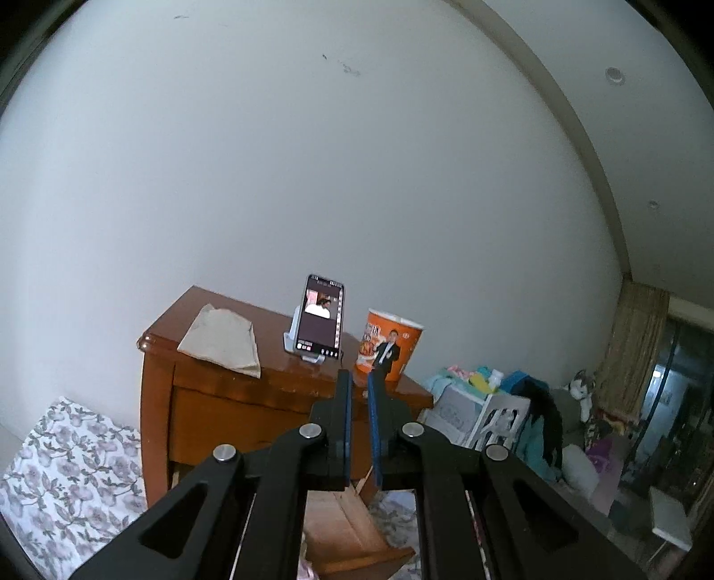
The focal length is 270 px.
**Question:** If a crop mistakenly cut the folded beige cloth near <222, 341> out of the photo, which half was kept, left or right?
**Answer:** right

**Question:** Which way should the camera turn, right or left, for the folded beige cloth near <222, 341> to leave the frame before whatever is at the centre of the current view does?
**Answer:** right

